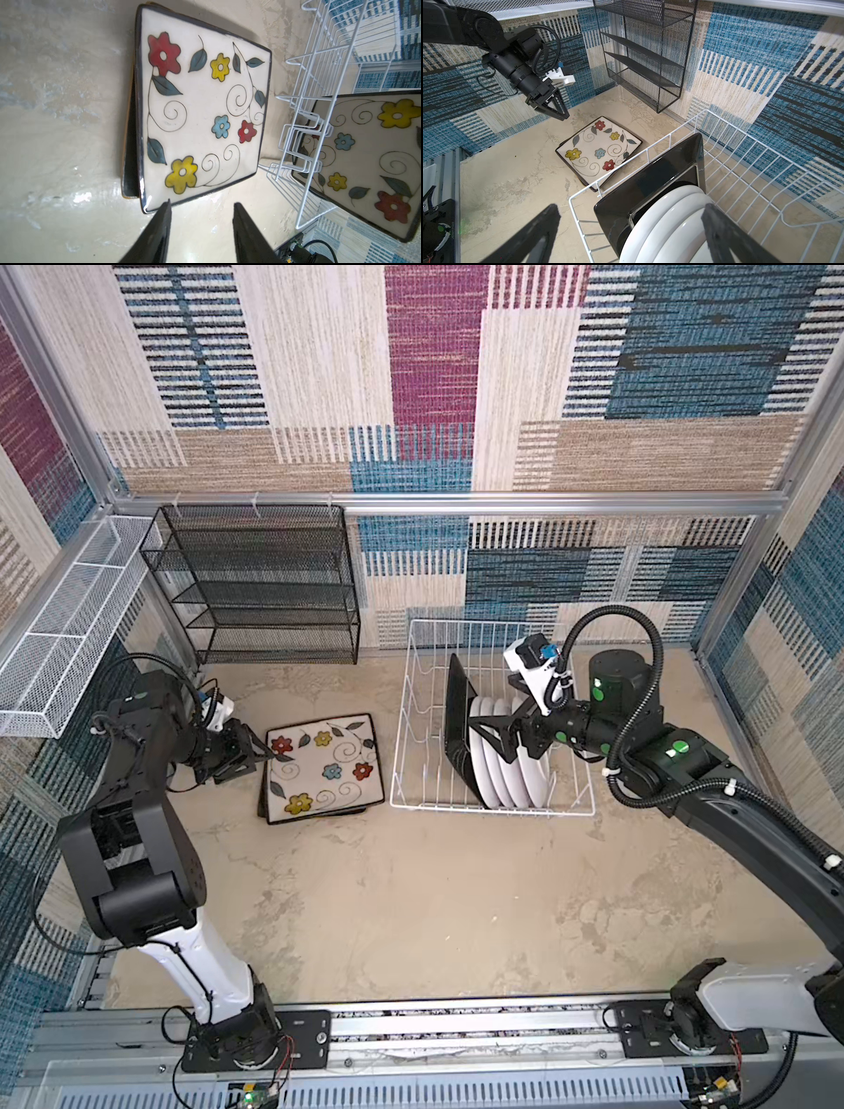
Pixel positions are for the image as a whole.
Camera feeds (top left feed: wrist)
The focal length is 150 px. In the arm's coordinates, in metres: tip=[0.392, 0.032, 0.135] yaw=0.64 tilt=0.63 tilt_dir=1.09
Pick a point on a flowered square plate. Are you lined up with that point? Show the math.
Flowered square plate: pixel (200, 118)
Spot straight below the gripper: (156, 160)
Error right in the image ≈ 0.061 m
Error up in the image ≈ 0.040 m
Image right, in the arm's axes = (cos(yaw), sin(yaw)) = (cos(0.64), sin(0.64)) = (0.802, 0.597)
Image up, in the arm's axes = (-sin(yaw), cos(yaw)) = (-0.597, 0.802)
Move = error right × image right + error up × image up = 0.061 × (0.802, 0.597) + 0.040 × (-0.597, 0.802) = (0.025, 0.068) m
Goal = tip + move = (0.392, 0.032) + (0.025, 0.068) = (0.417, 0.100) m
Distance to move = √(0.025² + 0.068²) = 0.072 m
Lined up (within 0.02 m)? 0.072 ≥ 0.02, so no
